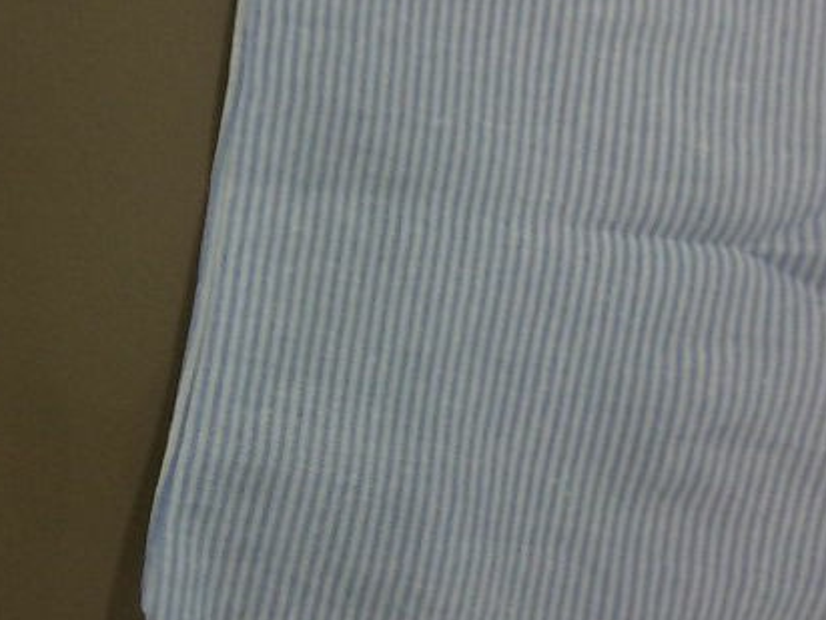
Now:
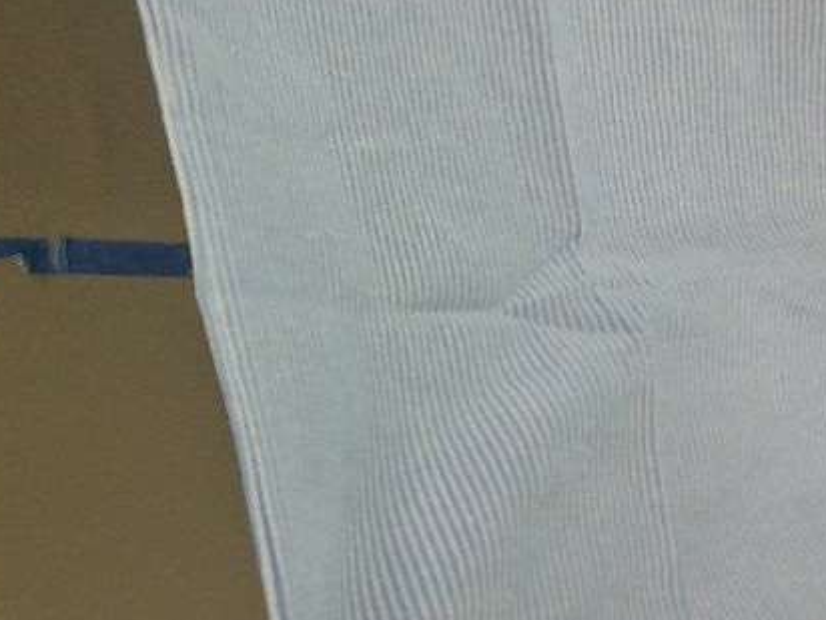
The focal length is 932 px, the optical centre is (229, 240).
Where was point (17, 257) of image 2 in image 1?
out of view
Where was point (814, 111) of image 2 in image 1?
out of view
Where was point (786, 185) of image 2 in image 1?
out of view
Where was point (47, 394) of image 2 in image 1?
out of view
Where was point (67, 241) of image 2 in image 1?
out of view
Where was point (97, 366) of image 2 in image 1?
out of view
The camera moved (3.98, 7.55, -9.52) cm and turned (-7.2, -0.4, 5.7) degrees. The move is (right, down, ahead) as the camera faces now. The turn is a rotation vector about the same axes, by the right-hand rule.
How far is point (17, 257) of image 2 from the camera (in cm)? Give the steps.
In image 1: out of view, so can't triangulate
Depth by eye: about 26.1 cm
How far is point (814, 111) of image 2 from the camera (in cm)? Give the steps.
In image 1: out of view, so can't triangulate
Depth by eye: about 27.3 cm
